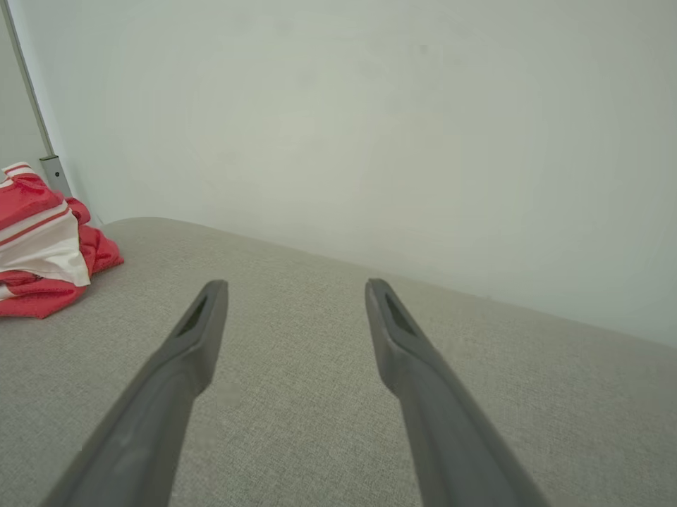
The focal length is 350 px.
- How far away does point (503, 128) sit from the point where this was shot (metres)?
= 0.433
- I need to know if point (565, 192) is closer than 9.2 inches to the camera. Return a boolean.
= False
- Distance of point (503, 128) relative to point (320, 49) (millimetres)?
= 262
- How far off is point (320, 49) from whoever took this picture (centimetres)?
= 47.5
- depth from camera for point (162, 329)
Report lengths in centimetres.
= 27.7
